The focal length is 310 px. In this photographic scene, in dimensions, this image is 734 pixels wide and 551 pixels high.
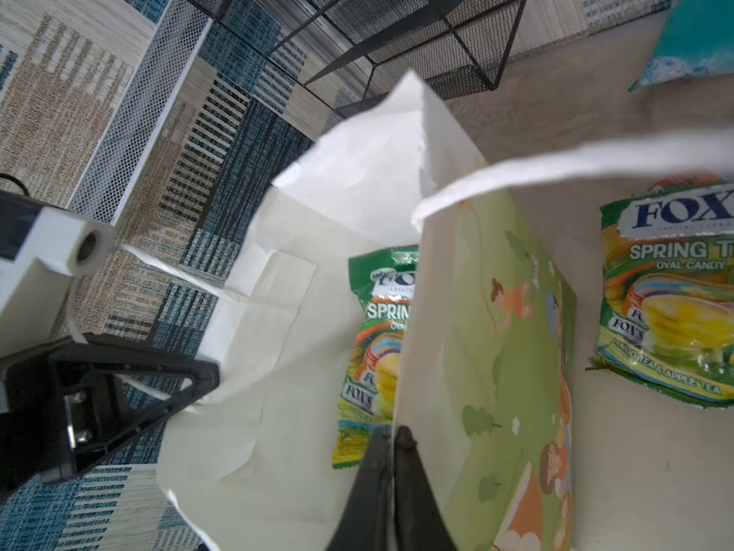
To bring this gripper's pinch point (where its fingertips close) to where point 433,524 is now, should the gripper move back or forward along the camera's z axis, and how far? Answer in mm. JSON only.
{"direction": "back", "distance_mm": 34}

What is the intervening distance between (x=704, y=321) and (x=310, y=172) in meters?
0.276

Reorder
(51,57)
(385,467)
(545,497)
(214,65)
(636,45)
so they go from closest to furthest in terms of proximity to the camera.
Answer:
(385,467) < (545,497) < (636,45) < (51,57) < (214,65)

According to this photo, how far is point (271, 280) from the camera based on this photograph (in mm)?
228

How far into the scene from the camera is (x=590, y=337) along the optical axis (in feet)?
0.909

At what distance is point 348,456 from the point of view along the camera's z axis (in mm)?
224

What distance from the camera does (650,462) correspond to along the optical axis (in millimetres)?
224

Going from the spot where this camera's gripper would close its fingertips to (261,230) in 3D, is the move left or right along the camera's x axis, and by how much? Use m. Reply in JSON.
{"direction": "left", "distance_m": 0.079}

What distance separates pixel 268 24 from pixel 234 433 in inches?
26.17

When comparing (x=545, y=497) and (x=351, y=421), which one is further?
(x=351, y=421)

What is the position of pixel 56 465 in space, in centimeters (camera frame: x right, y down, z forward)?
(-15.8, 9.1, 17.2)

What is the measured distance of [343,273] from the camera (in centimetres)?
24.9

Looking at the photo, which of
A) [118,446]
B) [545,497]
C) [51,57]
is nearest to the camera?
[545,497]

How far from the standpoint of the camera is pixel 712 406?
192 mm

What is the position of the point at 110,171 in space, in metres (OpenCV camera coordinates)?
(-0.375, -0.143, 0.484)

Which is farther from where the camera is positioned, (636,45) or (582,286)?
(636,45)

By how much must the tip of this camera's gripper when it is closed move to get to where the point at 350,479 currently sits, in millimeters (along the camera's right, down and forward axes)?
(-21, 100, 152)

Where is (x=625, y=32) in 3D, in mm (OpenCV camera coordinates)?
(304, -266, 337)

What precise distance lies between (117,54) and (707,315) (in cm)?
75.8

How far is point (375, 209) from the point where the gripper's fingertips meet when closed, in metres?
0.139

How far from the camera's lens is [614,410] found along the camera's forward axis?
0.249 meters

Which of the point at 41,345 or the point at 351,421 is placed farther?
the point at 351,421

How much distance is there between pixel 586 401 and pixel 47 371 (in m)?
0.379

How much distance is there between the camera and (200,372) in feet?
0.710

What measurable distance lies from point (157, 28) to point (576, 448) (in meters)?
0.750

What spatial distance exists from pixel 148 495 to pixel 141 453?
0.295 ft

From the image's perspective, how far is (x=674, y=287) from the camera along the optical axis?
209 millimetres
